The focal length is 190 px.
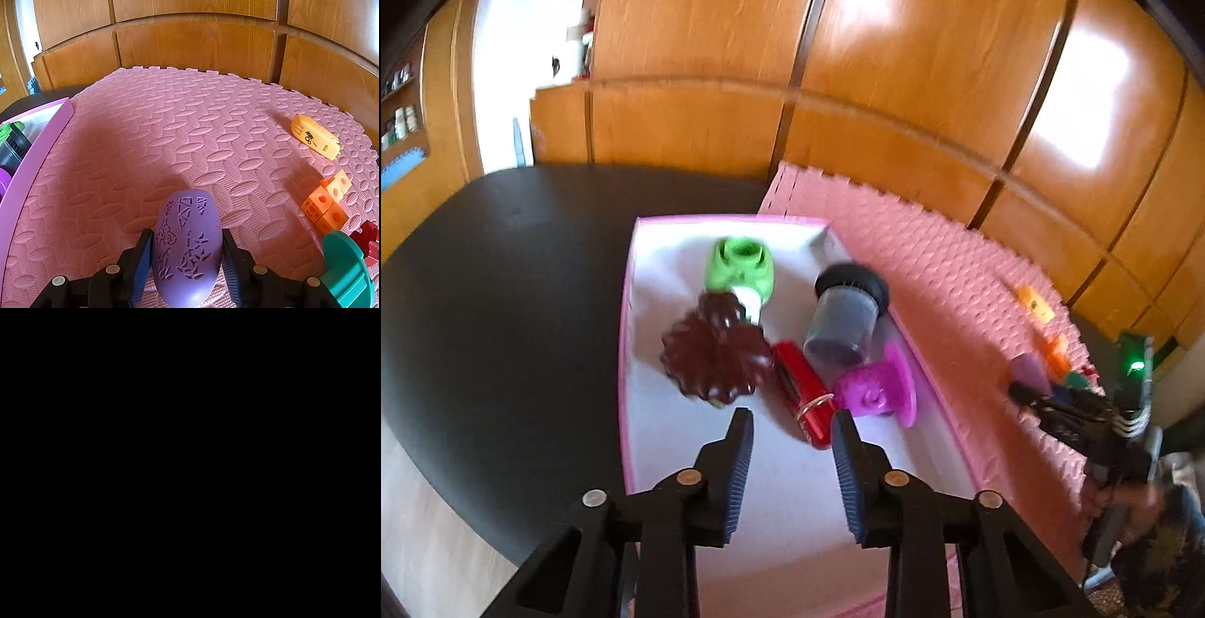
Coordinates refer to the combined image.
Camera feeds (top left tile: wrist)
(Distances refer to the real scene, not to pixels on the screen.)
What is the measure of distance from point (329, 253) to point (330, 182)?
63mm

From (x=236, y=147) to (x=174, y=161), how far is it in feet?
0.215

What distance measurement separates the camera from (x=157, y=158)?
179 mm

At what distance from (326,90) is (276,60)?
124mm

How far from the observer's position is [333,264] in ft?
0.271

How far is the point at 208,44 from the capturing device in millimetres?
345

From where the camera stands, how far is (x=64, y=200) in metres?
0.140

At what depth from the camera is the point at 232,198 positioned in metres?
0.145

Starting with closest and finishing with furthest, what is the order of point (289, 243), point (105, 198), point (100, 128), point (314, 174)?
1. point (289, 243)
2. point (105, 198)
3. point (314, 174)
4. point (100, 128)

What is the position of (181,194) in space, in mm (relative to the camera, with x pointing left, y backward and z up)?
(5, -114, -25)

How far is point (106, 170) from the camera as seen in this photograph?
0.167m

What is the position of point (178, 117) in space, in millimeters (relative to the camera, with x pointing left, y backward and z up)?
(13, -231, 45)

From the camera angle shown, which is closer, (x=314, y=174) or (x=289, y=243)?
(x=289, y=243)

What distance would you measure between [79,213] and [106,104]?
19.7cm

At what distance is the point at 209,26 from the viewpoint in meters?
0.318

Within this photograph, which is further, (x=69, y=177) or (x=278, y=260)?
(x=69, y=177)

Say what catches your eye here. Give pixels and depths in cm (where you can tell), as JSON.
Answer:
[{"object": "purple egg-shaped shell", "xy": [187, 246], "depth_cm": 8.8}, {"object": "red block", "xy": [370, 241]}, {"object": "pink foam mat", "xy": [190, 130], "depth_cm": 21.1}, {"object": "tray", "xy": [23, 179]}, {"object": "teal spool", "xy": [348, 273]}]

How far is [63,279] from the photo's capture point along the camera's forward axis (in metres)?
0.054
